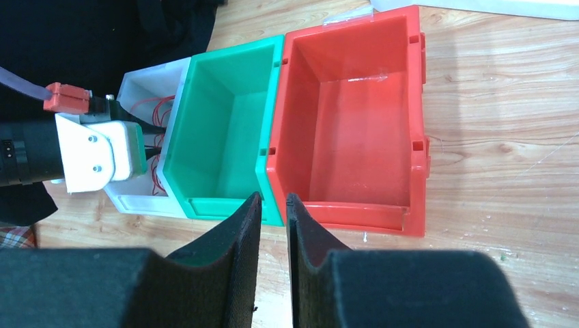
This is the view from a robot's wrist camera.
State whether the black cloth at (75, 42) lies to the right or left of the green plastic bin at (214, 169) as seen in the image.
Left

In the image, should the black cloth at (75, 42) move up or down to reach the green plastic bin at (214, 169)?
Down

